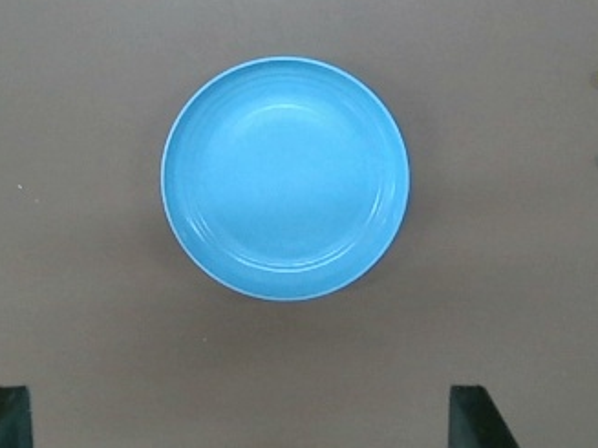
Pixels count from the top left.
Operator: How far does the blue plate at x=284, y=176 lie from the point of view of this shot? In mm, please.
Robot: I'd say 583 millimeters.
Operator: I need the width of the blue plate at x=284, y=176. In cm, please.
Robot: 19.7 centimeters
